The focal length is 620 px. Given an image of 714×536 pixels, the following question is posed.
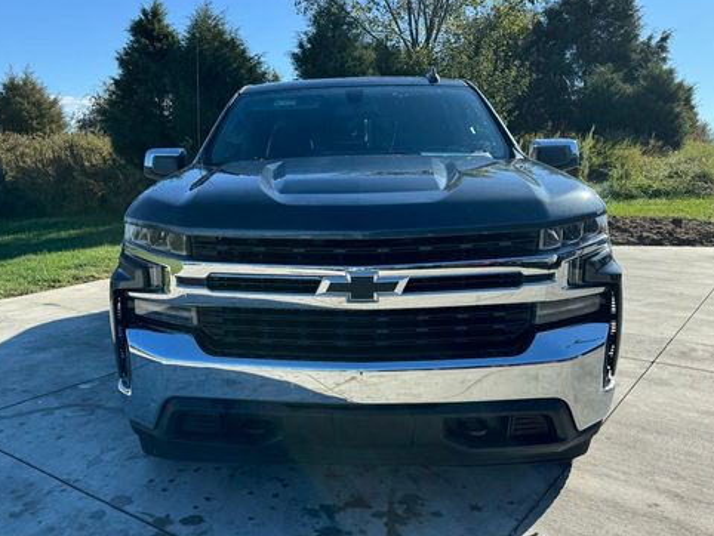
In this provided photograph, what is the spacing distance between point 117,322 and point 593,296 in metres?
1.79

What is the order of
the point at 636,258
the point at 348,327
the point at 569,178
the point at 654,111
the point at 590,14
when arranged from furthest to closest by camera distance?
the point at 590,14 → the point at 654,111 → the point at 636,258 → the point at 569,178 → the point at 348,327

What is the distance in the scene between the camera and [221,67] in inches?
515

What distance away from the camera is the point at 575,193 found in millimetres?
2417

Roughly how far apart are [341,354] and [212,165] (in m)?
1.53

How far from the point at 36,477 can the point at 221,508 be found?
0.93 meters

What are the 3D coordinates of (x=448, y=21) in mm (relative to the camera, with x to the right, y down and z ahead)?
(2501, -6823, 17745)

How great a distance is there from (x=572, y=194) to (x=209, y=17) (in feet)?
41.4

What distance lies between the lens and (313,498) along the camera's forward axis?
259 centimetres

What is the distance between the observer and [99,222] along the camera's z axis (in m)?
12.3

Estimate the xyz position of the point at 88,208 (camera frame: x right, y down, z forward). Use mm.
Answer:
(-6043, -1348, 13689)

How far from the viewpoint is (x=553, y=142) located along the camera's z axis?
11.9ft

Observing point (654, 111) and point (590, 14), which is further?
point (590, 14)

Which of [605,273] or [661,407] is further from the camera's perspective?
[661,407]

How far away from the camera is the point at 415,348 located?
2.19m

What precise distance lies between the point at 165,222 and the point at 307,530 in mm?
1306

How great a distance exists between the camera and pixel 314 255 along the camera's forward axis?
6.89ft

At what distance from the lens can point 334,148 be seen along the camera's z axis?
342 cm

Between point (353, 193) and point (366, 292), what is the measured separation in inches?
15.4

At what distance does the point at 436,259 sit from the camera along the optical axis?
2.11m

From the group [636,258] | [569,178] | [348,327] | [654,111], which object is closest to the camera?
[348,327]

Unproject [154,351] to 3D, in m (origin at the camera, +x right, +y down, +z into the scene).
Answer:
(-0.75, 0.31, 2.24)
